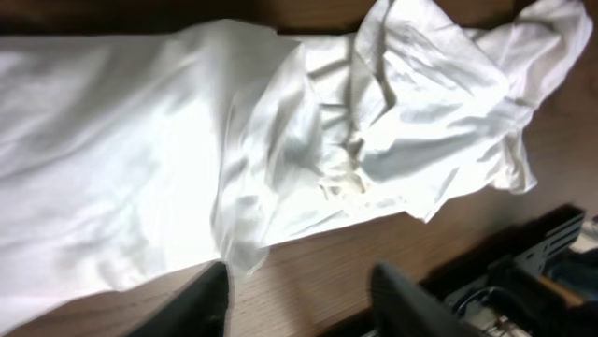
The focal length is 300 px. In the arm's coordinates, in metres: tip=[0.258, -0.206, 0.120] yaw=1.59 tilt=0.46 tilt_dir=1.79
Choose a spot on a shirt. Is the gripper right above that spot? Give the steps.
Shirt: at (140, 168)
Where the gripper would land: (232, 180)
Gap right in the picture: about -0.044 m
Gap up in the picture: about 0.010 m
Picture right, in the arm's axes = (cos(yaw), sin(yaw)) = (cos(1.59), sin(1.59)) = (-0.019, 1.000)
Picture up, in the arm's axes = (-sin(yaw), cos(yaw)) = (-1.000, -0.019)
Move = gap right * picture right + gap up * picture up = -0.044 * (-0.019, 1.000) + 0.010 * (-1.000, -0.019) = (-0.009, -0.044) m
Target = tip + move = (0.258, -0.206) + (-0.009, -0.044) = (0.249, -0.250) m
Length of the move = sqrt((-0.009)^2 + (-0.044)^2) = 0.045 m
Lined up (within 0.02 m)? 0.045 >= 0.02, so no
